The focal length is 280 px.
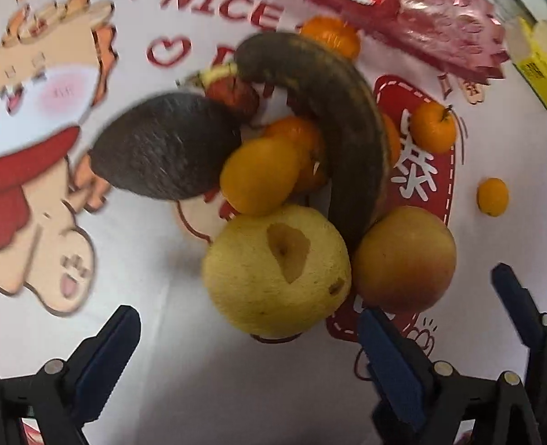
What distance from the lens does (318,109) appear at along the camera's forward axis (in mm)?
128

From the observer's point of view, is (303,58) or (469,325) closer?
(303,58)

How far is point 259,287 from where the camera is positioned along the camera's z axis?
115 millimetres

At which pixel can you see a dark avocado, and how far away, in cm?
(165, 147), 11.6 cm

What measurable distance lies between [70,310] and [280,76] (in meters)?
0.19

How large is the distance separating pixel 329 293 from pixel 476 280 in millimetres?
200

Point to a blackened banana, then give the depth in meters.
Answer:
(339, 124), 0.123 meters

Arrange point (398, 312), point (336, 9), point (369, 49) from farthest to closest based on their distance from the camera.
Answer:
1. point (369, 49)
2. point (398, 312)
3. point (336, 9)

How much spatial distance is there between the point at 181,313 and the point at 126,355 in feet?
0.24

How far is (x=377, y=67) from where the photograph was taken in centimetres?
18.9

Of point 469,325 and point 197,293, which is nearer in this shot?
point 197,293

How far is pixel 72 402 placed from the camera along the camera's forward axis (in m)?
0.05

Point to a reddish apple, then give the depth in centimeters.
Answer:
(405, 260), 12.5 centimeters

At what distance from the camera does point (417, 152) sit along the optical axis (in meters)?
0.20

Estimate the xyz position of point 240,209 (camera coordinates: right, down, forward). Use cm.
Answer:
(-1.4, -0.6, 12.3)

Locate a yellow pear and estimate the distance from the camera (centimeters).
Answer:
(278,269), 11.6 centimeters

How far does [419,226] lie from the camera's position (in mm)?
129

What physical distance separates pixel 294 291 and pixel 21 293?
189 mm

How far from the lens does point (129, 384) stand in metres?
0.15

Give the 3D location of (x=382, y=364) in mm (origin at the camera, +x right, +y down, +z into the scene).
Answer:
(42, 52, 89)

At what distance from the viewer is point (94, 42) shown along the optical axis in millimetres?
142
